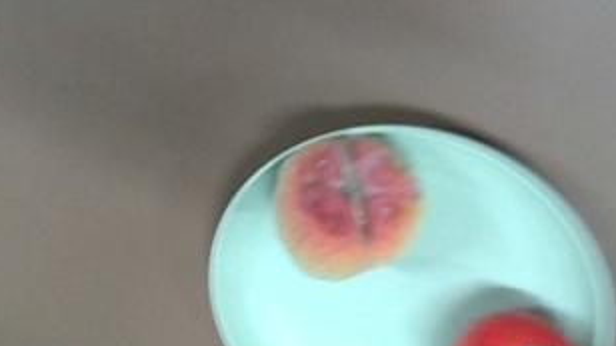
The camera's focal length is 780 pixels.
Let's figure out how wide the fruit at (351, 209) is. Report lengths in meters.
Around 0.072 meters, I'd say.
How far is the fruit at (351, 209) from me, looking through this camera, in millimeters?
That's 383 millimeters.
